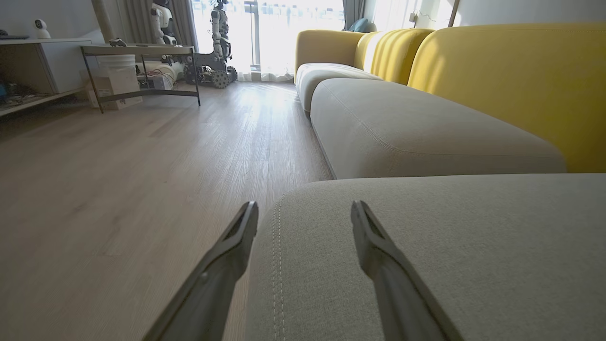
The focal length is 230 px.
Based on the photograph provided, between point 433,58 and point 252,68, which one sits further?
point 252,68

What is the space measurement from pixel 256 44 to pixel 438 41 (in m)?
2.892

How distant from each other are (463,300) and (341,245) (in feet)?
0.374

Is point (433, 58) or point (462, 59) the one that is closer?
point (462, 59)

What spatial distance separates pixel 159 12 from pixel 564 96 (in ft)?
11.266

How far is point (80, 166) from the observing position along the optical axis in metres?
1.110

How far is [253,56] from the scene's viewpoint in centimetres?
353.9

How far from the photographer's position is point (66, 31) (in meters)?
2.031

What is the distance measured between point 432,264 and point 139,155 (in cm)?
142.2

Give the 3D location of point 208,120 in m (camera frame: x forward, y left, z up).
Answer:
(1.797, 0.715, 0.382)

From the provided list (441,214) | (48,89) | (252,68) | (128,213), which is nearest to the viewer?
(441,214)

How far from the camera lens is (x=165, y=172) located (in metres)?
1.087

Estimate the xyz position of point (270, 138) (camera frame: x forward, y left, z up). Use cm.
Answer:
(152.2, 20.5, 20.6)

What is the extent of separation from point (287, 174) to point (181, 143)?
0.715 metres

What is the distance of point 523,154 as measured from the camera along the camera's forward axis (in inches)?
21.78

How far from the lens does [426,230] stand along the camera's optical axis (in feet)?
0.871

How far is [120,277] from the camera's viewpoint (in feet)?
1.982

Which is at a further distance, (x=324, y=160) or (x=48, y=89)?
(x=48, y=89)

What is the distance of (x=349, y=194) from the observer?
1.118ft

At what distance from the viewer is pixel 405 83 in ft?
5.203

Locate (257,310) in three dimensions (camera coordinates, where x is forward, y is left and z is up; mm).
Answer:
(233, 44, -139)

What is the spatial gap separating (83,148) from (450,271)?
1737mm

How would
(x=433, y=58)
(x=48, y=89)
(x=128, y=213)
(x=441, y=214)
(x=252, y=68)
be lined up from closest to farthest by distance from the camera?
(x=441, y=214) → (x=128, y=213) → (x=433, y=58) → (x=48, y=89) → (x=252, y=68)
